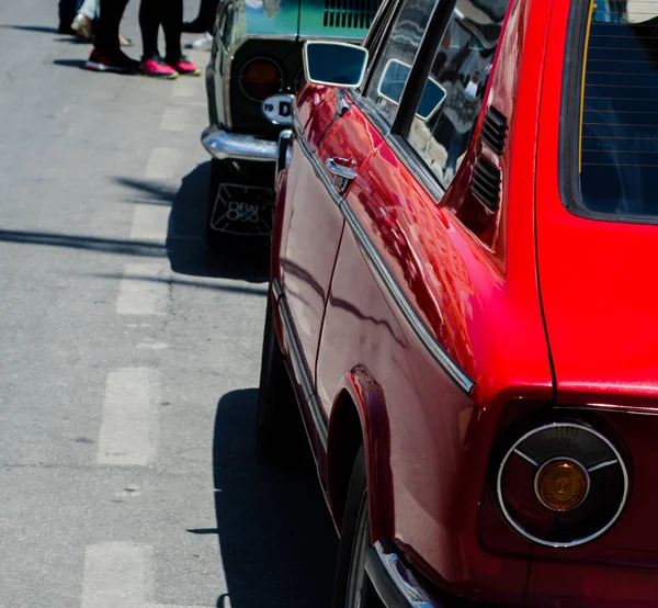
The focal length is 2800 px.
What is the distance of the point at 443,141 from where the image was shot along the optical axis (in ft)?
19.0

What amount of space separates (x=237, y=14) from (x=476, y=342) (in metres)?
9.58

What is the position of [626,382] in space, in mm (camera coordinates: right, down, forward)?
(433, 114, 4066)

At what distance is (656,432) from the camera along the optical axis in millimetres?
4090

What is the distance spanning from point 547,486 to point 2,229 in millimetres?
11088

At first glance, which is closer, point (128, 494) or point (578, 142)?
point (578, 142)

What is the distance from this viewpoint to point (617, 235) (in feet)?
15.4

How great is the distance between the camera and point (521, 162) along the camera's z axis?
4832mm

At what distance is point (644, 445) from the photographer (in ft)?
13.5

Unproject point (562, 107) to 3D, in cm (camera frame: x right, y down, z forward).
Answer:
(42, -35, 503)

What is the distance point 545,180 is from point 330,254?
1822 millimetres

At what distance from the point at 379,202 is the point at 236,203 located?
27.4 ft

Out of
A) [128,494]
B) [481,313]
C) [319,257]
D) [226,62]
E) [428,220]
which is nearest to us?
[481,313]

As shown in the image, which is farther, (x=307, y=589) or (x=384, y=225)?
(x=307, y=589)

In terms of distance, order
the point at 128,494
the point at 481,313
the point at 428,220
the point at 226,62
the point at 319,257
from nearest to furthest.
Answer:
the point at 481,313, the point at 428,220, the point at 319,257, the point at 128,494, the point at 226,62

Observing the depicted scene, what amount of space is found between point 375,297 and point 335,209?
4.29ft

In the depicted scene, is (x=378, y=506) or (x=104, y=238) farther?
(x=104, y=238)

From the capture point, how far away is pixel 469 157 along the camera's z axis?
17.1ft

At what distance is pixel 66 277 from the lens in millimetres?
13422

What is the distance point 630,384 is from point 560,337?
0.55ft

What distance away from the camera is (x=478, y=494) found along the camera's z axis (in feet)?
13.8

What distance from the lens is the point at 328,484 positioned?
20.1 feet

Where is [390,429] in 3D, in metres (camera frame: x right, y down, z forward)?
(0.11, 0.22, 4.86)
